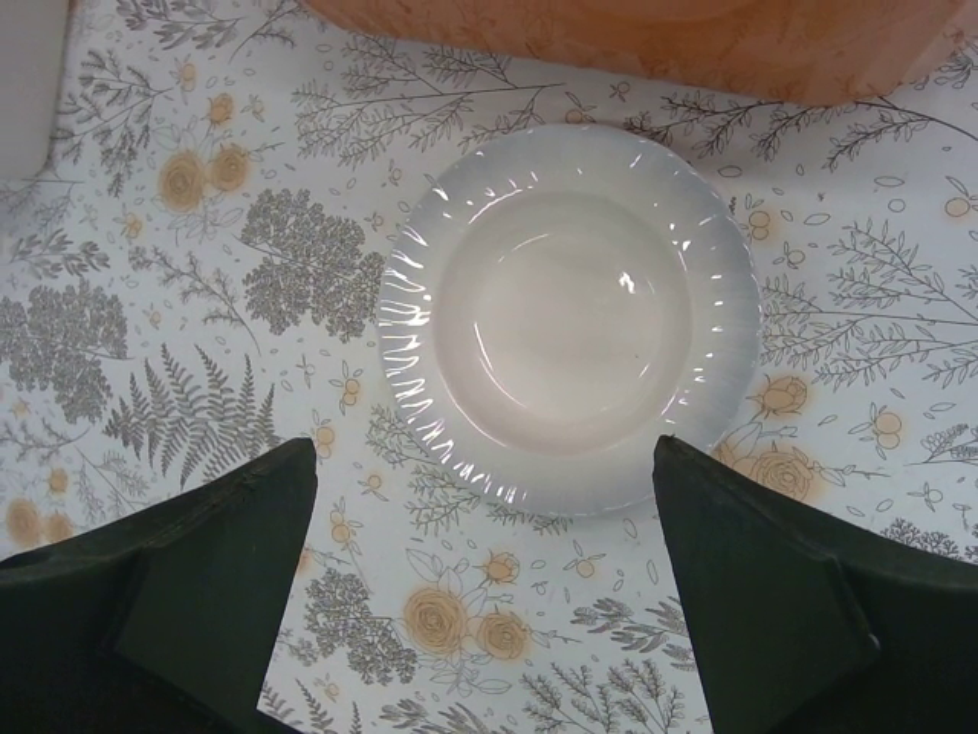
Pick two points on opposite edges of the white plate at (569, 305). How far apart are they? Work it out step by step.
Physical span ~ 17.8 cm
Opposite edges: (418, 437), (717, 197)
Span in pixels = sqrt((717 - 418)**2 + (437 - 197)**2) = 383 px
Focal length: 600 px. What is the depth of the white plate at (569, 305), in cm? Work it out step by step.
Depth = focal length * physical span / span in pixels = 600 * 17.8 / 383 = 27.9 cm
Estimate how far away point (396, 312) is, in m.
0.31
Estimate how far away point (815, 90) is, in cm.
24.2
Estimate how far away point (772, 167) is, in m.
0.28
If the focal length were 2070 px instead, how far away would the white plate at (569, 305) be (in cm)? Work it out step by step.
Depth = focal length * physical span / span in pixels = 2070 * 17.8 / 383 = 96.2 cm
